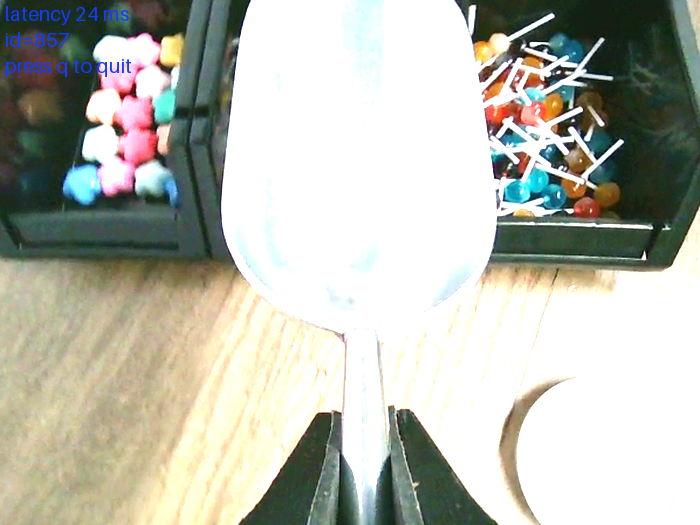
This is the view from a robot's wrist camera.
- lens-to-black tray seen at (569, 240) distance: 23.0 cm
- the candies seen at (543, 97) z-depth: 28.1 cm
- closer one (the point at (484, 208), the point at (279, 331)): the point at (484, 208)
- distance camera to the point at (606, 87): 28.4 cm
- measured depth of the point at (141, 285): 27.6 cm
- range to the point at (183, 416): 25.0 cm
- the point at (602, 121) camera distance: 27.8 cm
